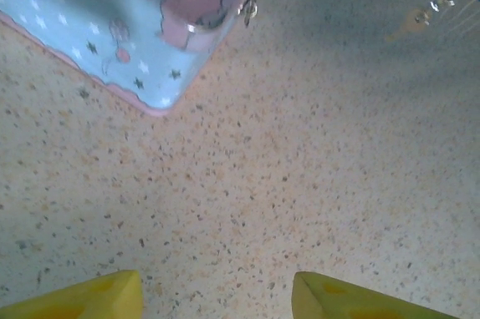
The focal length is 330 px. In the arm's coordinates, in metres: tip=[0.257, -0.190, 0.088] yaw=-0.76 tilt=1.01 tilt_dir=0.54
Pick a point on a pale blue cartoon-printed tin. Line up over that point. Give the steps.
Pale blue cartoon-printed tin: pixel (140, 30)
Where the gripper would land: (154, 307)
Offset right in the picture ≈ -0.031 m
Offset up in the picture ≈ 0.111 m
Picture right, in the arm's axes = (cos(yaw), sin(yaw)) = (cos(-0.76), sin(-0.76)) = (0.725, -0.689)
Picture up, in the arm's axes = (-sin(yaw), cos(yaw)) = (0.689, 0.725)
Move = offset right * picture right + offset up * picture up = -0.031 * (0.725, -0.689) + 0.111 * (0.689, 0.725) = (0.054, 0.102) m
Goal = tip + move = (0.257, -0.190) + (0.054, 0.102) = (0.311, -0.088) m
Distance to move = sqrt(0.054^2 + 0.102^2) = 0.115 m
Lined up to begin with (within 0.02 m)? 0.115 >= 0.02, so no
